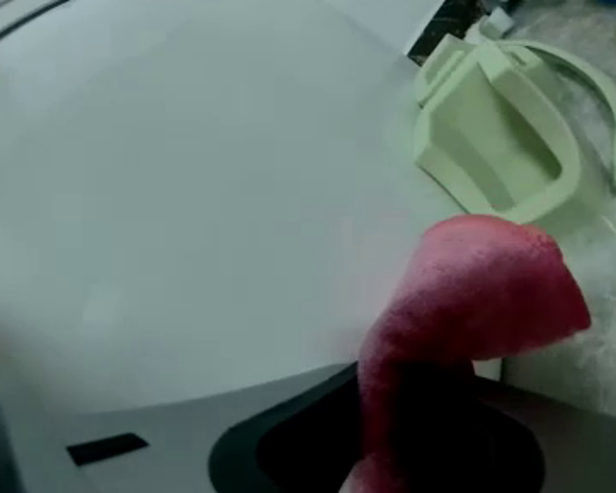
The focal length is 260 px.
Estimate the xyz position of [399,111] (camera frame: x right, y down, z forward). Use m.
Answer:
(0.075, -0.121, 0.200)

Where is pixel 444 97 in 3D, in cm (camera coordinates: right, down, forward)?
(9.7, -11.4, 15.8)

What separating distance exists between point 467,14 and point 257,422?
2.052 feet

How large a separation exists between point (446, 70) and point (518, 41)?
6.38 inches

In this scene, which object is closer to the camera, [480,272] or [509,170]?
[480,272]

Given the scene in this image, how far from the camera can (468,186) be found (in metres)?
0.150

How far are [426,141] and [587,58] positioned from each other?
202 mm

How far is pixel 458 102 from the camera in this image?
15.3cm

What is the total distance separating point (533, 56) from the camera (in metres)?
0.141

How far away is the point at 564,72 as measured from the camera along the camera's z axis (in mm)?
138

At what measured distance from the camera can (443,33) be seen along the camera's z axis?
364 mm

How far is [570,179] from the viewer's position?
3.58 inches

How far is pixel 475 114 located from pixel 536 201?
0.279 feet

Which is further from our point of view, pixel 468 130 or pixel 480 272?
pixel 468 130

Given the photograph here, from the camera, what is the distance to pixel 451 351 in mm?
86

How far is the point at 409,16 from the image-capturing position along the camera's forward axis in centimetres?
36.8

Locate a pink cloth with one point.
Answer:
[479, 289]

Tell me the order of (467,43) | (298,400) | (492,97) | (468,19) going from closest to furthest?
(298,400) → (492,97) → (467,43) → (468,19)
